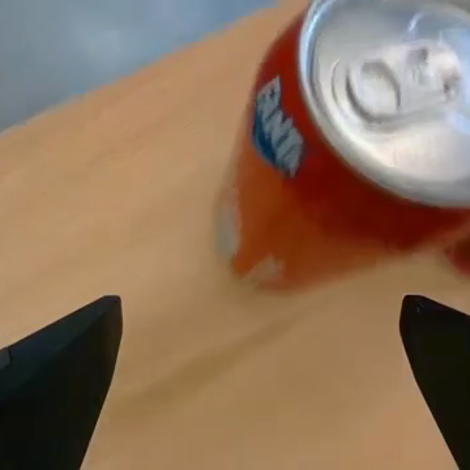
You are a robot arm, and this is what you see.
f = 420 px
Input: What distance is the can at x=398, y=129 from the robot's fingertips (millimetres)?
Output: 55
